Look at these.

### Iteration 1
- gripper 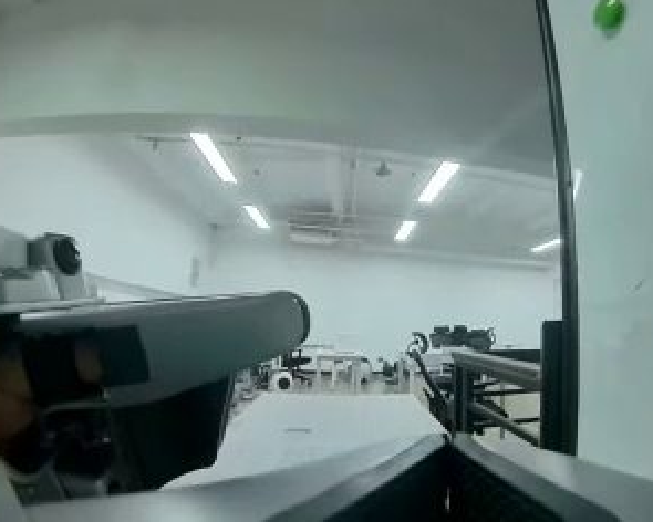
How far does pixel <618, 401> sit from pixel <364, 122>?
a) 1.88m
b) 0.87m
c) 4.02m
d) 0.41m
a) 1.88m
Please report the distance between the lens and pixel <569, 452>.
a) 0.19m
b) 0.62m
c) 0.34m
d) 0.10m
a) 0.19m
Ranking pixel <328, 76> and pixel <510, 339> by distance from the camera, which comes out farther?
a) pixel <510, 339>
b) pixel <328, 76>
a) pixel <510, 339>

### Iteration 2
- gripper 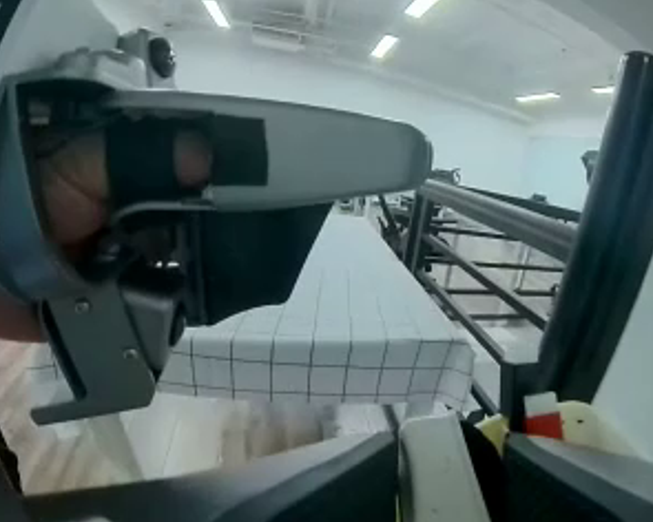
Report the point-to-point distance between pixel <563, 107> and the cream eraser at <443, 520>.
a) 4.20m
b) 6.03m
b) 6.03m
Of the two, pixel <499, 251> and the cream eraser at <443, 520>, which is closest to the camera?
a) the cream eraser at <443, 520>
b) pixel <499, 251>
a) the cream eraser at <443, 520>
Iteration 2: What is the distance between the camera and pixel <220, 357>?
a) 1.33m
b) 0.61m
b) 0.61m
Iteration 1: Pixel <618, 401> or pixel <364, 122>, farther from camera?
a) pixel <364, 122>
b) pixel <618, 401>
a) pixel <364, 122>
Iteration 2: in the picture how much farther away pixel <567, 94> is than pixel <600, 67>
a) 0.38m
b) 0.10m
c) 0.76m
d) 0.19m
c) 0.76m
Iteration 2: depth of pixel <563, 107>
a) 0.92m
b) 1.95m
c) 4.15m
c) 4.15m
